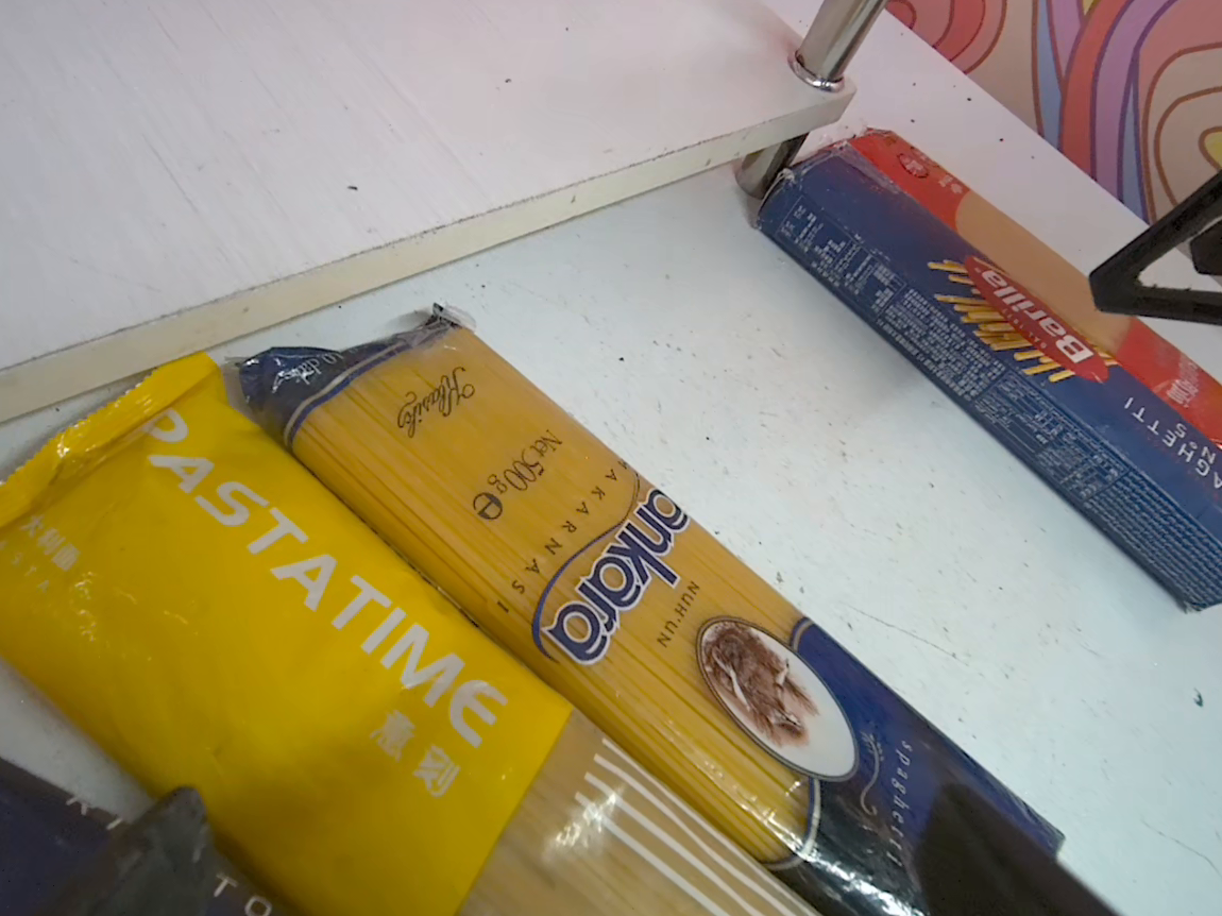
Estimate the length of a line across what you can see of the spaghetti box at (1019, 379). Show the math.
Real size ≈ 6.1 cm
Opposite edges: (982, 425), (1066, 323)
Apparent size = √((1066 − 982)² + (425 − 323)²) = 132 px
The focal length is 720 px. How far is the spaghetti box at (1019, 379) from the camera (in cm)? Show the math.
Distance from the camera = focal length × real size ÷ apparent size = 720 × 6.1 ÷ 132 = 33.3 cm
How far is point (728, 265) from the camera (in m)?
0.365
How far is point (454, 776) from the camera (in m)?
0.172
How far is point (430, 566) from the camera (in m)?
0.208
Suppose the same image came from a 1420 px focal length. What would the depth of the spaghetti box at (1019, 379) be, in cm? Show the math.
Distance from the camera = focal length × real size ÷ apparent size = 1420 × 6.1 ÷ 132 = 65.6 cm
